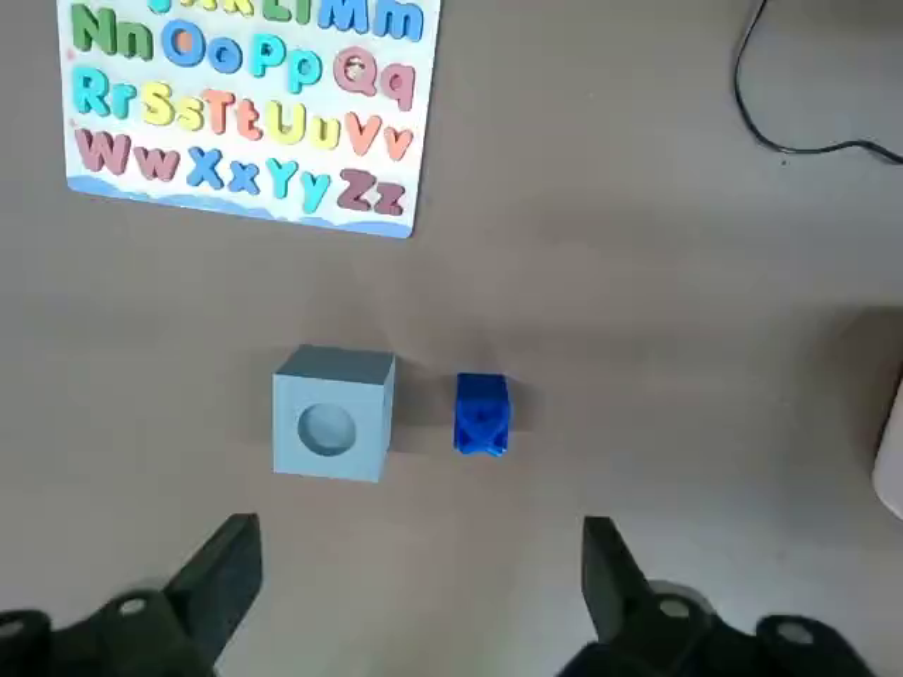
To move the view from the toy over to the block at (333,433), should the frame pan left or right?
left

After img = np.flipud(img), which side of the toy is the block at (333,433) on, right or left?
left

